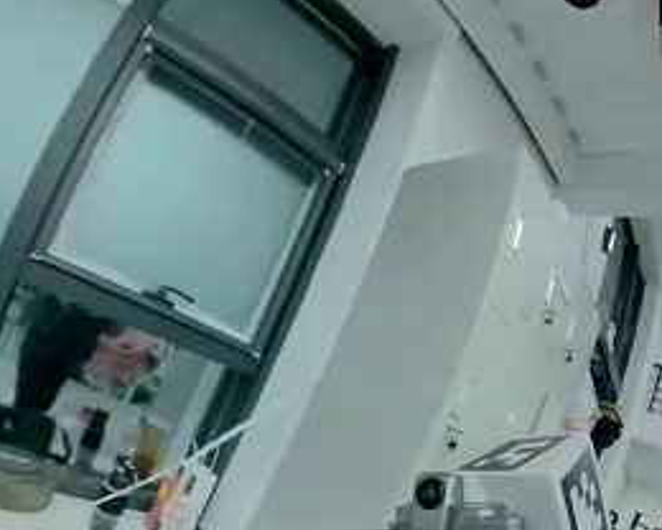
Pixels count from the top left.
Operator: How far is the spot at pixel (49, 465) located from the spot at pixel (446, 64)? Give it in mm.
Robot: 2016 mm
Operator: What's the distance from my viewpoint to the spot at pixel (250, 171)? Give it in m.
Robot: 1.43 m
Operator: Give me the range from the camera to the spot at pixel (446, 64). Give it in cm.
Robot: 162 cm
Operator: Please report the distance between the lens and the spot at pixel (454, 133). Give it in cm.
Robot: 161 cm
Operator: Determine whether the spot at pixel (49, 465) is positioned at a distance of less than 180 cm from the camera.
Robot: Yes
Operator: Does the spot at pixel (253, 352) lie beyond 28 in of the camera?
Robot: Yes
